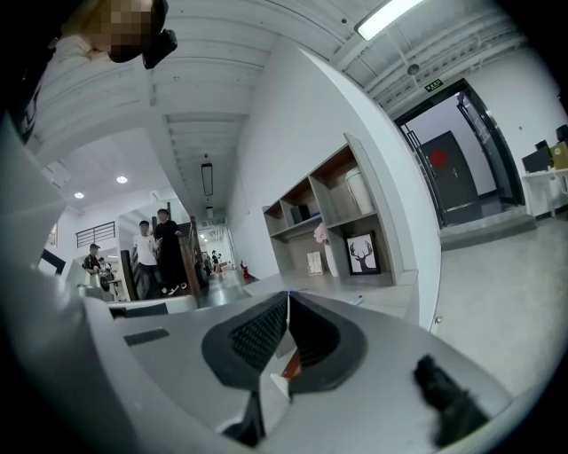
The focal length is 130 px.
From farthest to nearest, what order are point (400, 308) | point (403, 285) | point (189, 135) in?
point (189, 135) → point (403, 285) → point (400, 308)

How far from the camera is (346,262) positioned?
63.9cm

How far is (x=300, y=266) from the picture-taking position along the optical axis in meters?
1.06

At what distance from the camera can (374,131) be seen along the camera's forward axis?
457 millimetres

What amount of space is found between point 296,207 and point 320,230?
240 millimetres

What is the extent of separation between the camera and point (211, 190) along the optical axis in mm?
2723

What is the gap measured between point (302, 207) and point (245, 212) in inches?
66.18

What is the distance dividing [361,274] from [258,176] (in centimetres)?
145.6

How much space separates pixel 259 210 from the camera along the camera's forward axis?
1.72 m

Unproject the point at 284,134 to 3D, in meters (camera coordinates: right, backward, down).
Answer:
(-0.030, -0.958, -0.757)

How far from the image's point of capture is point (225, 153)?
7.361 feet

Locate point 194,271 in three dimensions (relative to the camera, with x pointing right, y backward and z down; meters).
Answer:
(-1.944, -2.384, 0.925)

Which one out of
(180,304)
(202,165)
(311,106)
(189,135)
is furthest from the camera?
(202,165)

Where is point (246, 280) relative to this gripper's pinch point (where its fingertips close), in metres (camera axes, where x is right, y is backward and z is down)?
(-0.988, -2.877, 1.215)

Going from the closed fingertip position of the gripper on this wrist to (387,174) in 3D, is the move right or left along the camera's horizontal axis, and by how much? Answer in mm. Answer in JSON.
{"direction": "right", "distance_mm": 412}

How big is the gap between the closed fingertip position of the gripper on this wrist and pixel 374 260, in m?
0.60

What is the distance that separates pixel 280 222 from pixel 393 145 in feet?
3.19

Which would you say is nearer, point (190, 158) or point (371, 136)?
point (371, 136)

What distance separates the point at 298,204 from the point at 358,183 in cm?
50.0

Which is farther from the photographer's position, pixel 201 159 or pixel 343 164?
pixel 201 159

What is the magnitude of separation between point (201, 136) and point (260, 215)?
1646 mm

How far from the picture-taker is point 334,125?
0.59 metres

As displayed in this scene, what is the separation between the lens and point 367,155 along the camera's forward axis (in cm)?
49.7

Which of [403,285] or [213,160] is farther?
[213,160]

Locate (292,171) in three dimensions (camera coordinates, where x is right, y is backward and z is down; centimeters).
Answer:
(3.3, -98.2, -43.0)

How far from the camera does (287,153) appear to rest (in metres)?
0.99

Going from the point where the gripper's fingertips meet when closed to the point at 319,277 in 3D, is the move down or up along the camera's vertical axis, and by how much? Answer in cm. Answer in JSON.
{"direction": "down", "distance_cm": 24.4}
